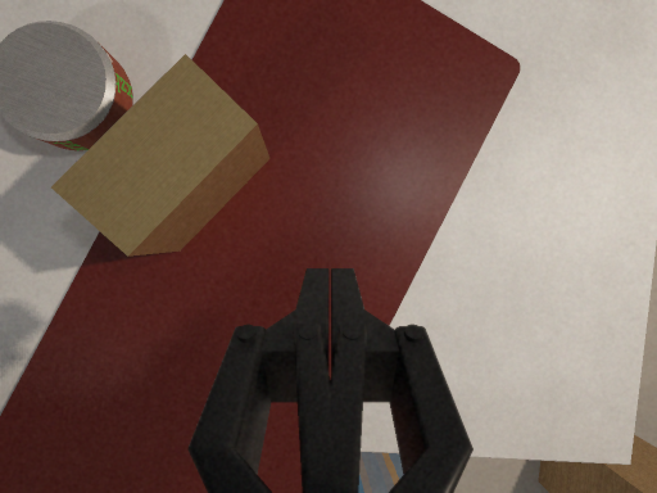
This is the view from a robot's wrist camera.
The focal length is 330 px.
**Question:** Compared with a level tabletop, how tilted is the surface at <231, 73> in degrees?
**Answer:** 0 deg.

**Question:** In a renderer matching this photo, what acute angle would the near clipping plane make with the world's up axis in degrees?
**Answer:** 85 deg.

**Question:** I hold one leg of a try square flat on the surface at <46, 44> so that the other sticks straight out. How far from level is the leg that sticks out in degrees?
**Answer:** 90 deg.

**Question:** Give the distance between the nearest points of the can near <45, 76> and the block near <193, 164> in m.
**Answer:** 0.04 metres.

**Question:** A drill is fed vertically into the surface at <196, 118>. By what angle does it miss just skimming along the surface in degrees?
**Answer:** 90 deg.

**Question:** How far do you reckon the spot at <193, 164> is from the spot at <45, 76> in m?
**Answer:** 0.15 metres.

